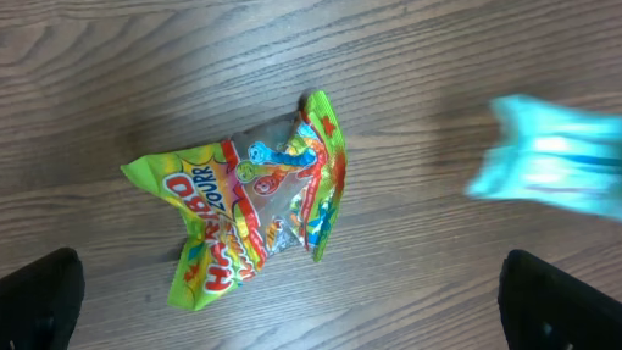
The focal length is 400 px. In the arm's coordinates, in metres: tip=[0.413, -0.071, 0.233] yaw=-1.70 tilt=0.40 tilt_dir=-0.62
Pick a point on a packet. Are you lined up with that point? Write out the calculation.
Packet: at (253, 185)
Spot straight below the gripper: (229, 149)
Offset right in the picture ≈ 0.015 m
Offset up in the picture ≈ -0.025 m
Picture right, in the arm's axes = (cos(yaw), sin(yaw)) = (cos(-1.70), sin(-1.70)) = (-0.129, -0.992)
Picture up, in the arm's axes = (-sin(yaw), cos(yaw)) = (0.992, -0.129)
Move = offset right * picture right + offset up * picture up = 0.015 * (-0.129, -0.992) + (-0.025) * (0.992, -0.129) = (-0.027, -0.012) m
Goal = tip + move = (0.413, -0.071) + (-0.027, -0.012) = (0.386, -0.083) m
Length of the move = sqrt((-0.027)^2 + (-0.012)^2) = 0.030 m
Lined up (within 0.02 m)? 0.030 >= 0.02, so no
